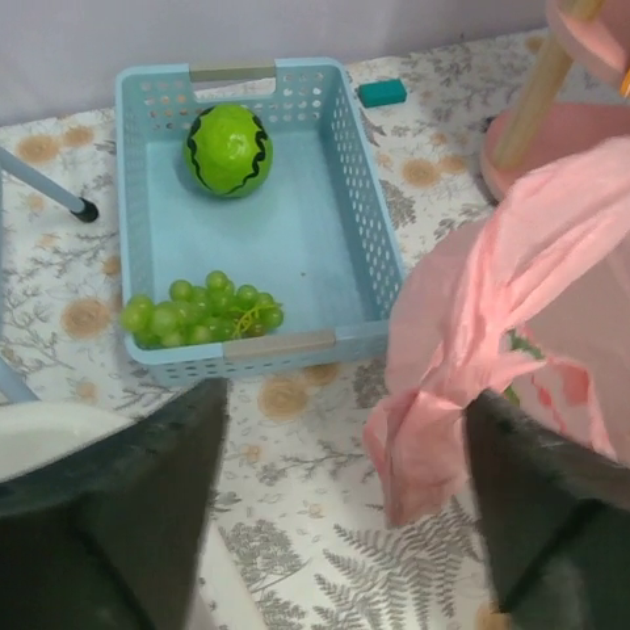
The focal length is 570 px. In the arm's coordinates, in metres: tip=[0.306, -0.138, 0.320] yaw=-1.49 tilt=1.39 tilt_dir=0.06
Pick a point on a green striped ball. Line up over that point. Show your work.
Green striped ball: pixel (229, 148)
Where the gripper would land: (299, 552)
Error right in the picture: about -0.078 m
Error up in the picture: about 0.317 m
Picture right, in the arm's axes = (cos(yaw), sin(yaw)) = (cos(-1.49), sin(-1.49)) = (0.081, -0.997)
Picture up, in the arm's axes = (-sin(yaw), cos(yaw)) = (0.997, 0.081)
Move = error right * picture right + error up * picture up = -0.078 * (0.081, -0.997) + 0.317 * (0.997, 0.081) = (0.310, 0.103) m
Target = tip + move = (0.306, -0.138) + (0.310, 0.103) = (0.616, -0.035) m
Length of the move = sqrt(0.310^2 + 0.103^2) = 0.327 m
Lined up before moving (within 0.02 m)? 0.327 >= 0.02, so no
